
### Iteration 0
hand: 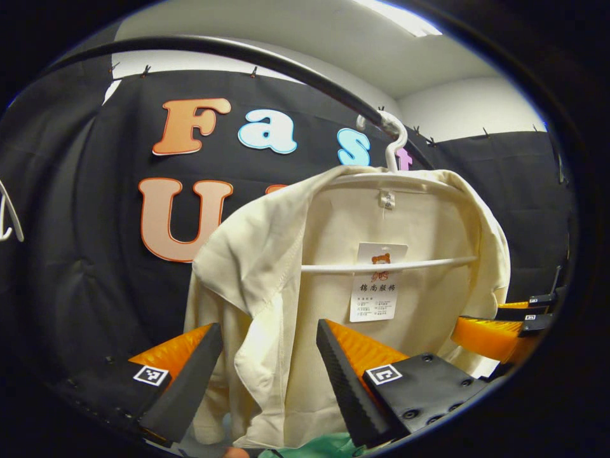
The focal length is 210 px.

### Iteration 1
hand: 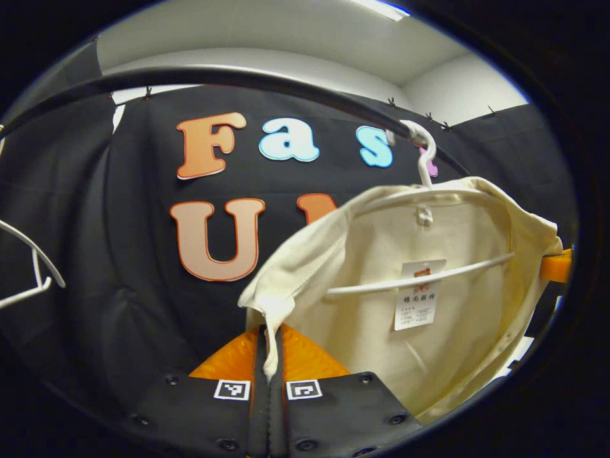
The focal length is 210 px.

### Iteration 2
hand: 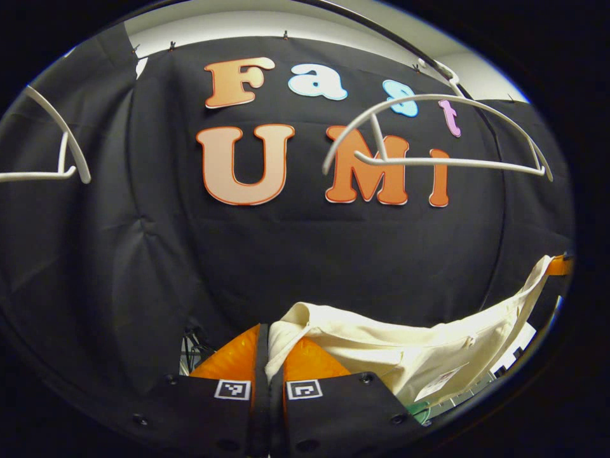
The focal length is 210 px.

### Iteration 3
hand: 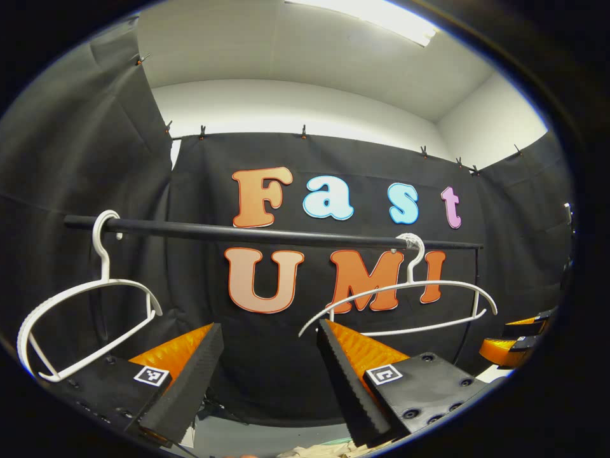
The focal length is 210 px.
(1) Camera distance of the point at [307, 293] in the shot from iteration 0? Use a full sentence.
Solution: The camera depth at the point at [307, 293] in the shot from iteration 0 is 176 millimeters.
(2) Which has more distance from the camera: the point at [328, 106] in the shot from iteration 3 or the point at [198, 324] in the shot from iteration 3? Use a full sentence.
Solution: Between the point at [198, 324] in the shot from iteration 3 and the point at [328, 106] in the shot from iteration 3, the greater distance from the camera belongs to the point at [328, 106] in the shot from iteration 3.
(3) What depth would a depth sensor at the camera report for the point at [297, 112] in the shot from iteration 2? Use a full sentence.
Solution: From the lens, the point at [297, 112] in the shot from iteration 2 is about 568 millimeters away.
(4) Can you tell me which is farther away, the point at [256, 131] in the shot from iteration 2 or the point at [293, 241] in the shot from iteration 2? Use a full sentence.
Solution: For the point at [256, 131] in the shot from iteration 2 versus the point at [293, 241] in the shot from iteration 2, the deeper object is the point at [293, 241] in the shot from iteration 2.
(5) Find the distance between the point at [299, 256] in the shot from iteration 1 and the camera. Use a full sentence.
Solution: The point at [299, 256] in the shot from iteration 1 has a depth from the camera of 149 millimeters.
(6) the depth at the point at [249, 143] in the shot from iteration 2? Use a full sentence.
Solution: From the lens, the point at [249, 143] in the shot from iteration 2 is about 550 millimeters away.
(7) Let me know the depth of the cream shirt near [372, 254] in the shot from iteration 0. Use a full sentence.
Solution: The estimated depth of the cream shirt near [372, 254] in the shot from iteration 0 from the camera is 183 millimeters.
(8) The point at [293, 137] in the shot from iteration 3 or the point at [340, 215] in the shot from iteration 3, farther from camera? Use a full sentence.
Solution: Depth comparison of the point at [293, 137] in the shot from iteration 3 and the point at [340, 215] in the shot from iteration 3: the farther is the point at [293, 137] in the shot from iteration 3.
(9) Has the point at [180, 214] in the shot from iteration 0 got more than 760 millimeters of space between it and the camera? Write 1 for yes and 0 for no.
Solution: 0
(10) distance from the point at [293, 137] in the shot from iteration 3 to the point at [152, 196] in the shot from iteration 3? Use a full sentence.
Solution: The point at [293, 137] in the shot from iteration 3 and the point at [152, 196] in the shot from iteration 3 are 815 millimeters apart.
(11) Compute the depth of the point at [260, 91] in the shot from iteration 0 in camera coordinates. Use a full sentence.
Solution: The distance from the camera to the point at [260, 91] in the shot from iteration 0 is 723 millimeters.
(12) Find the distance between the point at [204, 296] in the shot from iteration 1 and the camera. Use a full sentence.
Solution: The distance from the camera to the point at [204, 296] in the shot from iteration 1 is 558 millimeters.
